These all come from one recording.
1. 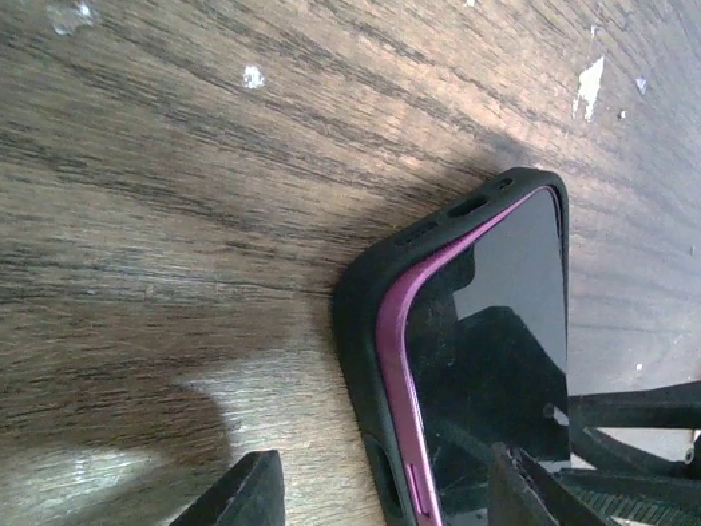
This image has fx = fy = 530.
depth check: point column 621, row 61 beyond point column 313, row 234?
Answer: Yes
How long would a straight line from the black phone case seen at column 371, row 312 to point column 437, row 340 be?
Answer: ~1.7 cm
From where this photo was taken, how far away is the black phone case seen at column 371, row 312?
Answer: ~10.2 cm
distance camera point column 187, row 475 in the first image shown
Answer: ~9.2 cm
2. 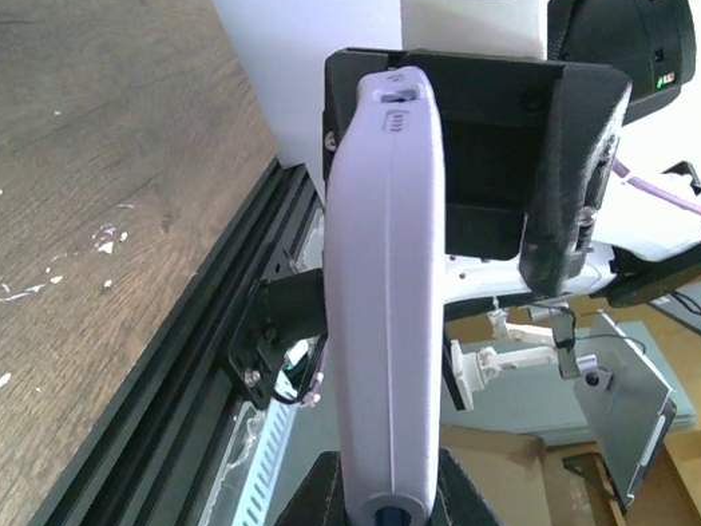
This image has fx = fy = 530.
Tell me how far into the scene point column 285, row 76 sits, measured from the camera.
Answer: ~70.0 cm
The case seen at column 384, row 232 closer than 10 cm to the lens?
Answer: Yes
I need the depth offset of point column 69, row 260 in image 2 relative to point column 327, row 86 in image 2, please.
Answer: ~14.8 cm
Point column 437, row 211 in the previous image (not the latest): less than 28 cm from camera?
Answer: Yes
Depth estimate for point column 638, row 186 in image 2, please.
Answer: ~36.7 cm
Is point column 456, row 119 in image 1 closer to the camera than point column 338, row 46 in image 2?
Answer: Yes
